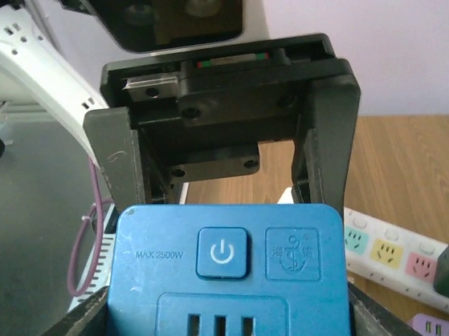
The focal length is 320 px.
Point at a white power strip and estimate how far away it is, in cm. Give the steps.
Pixel: (394, 257)
Opposite edges: (400, 292), (423, 236)
Size in pixels = sqrt((423 - 400)^2 + (292 - 236)^2) = 61 px
Actual size ≈ 7.9 cm
Depth = focal length * actual size / size in pixels = 320 * 7.9 / 61 = 41.4 cm
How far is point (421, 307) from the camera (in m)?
0.38
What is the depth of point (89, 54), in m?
0.63
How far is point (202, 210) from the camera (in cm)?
8.4
